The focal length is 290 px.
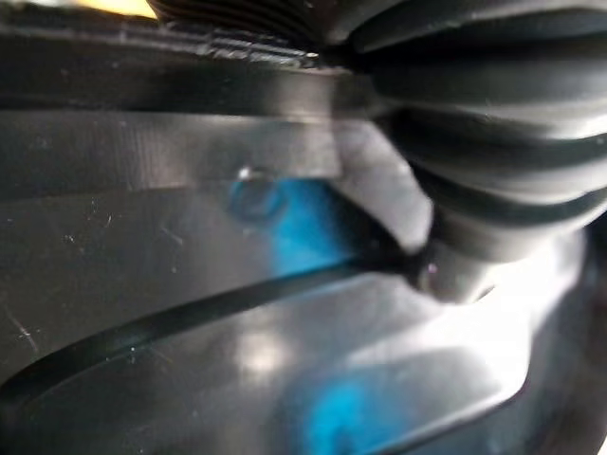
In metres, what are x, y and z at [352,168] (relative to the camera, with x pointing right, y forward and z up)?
(0.011, 0.087, 0.021)

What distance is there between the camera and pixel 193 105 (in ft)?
0.203

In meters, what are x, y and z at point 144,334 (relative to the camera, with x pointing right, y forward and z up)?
(-0.047, 0.078, -0.027)

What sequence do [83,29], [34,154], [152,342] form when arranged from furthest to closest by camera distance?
[152,342], [34,154], [83,29]

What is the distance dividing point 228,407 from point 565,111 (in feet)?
0.355

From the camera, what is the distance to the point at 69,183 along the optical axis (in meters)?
0.061

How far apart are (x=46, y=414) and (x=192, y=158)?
74mm

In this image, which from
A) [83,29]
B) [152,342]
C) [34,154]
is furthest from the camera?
[152,342]

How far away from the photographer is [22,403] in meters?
0.068

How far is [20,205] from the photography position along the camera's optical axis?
0.061 metres

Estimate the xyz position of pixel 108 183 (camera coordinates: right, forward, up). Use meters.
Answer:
(-0.046, 0.064, 0.012)

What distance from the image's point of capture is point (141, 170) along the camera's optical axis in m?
0.066

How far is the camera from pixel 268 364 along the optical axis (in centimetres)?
9.4

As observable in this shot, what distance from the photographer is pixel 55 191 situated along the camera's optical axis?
0.061 meters

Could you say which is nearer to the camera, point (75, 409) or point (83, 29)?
point (83, 29)

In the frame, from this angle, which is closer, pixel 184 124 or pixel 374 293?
pixel 184 124

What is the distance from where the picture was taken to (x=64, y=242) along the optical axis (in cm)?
6.6

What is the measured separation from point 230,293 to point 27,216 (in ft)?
0.165

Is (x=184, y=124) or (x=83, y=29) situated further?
(x=184, y=124)

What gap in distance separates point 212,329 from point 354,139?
0.069 meters

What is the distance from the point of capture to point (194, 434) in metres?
0.086
